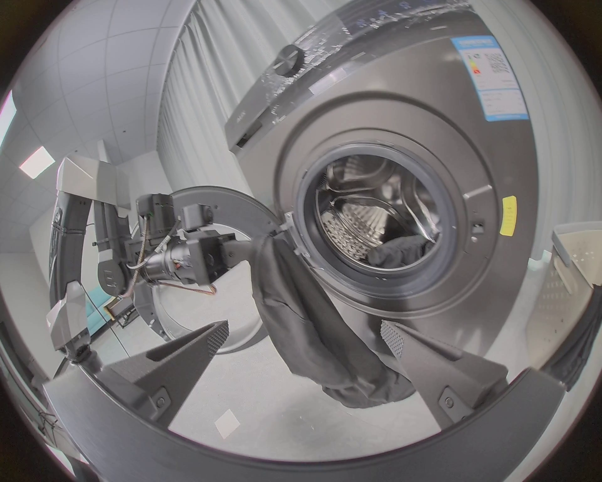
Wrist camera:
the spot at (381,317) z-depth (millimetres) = 371
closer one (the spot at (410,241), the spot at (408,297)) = spot at (408,297)
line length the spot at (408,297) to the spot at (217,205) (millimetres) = 456
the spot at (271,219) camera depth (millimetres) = 387
